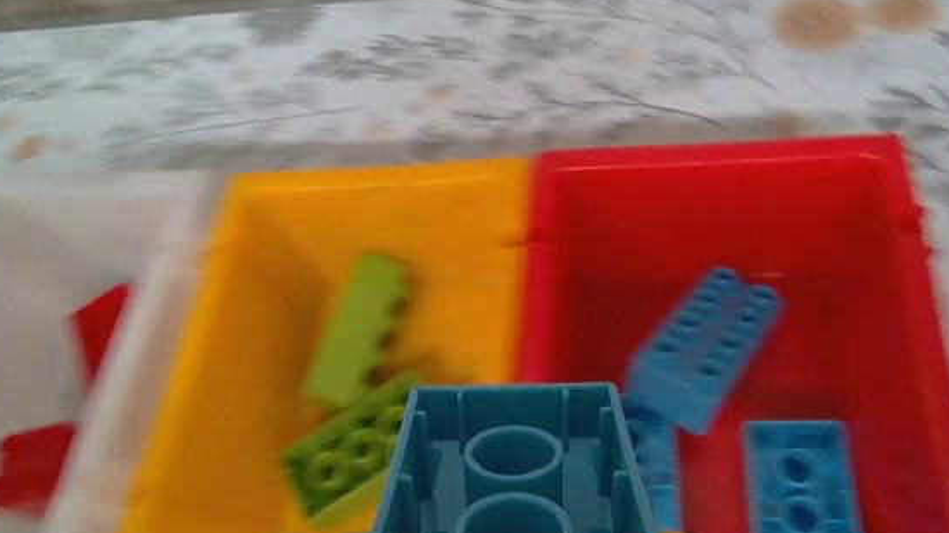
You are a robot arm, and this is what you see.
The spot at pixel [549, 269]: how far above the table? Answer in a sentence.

The spot at pixel [549, 269] is 77 millimetres above the table.

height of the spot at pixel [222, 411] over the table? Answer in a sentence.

Measured up from the table, the spot at pixel [222, 411] is at 59 millimetres.

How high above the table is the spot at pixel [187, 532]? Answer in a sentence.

Measured up from the table, the spot at pixel [187, 532] is at 59 millimetres.

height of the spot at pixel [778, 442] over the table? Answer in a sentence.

Measured up from the table, the spot at pixel [778, 442] is at 22 millimetres.

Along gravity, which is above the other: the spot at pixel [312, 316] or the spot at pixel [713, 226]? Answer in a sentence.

Of the spot at pixel [312, 316] and the spot at pixel [713, 226], the spot at pixel [713, 226] is higher.

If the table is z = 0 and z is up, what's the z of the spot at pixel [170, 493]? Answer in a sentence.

Measured up from the table, the spot at pixel [170, 493] is at 71 millimetres.

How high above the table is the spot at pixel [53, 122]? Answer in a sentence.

Relative to the table, the height of the spot at pixel [53, 122] is 0 millimetres.

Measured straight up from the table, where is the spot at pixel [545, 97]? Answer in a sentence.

Relative to the table, the height of the spot at pixel [545, 97] is 0 millimetres.

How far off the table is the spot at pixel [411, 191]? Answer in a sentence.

The spot at pixel [411, 191] is 73 millimetres above the table.

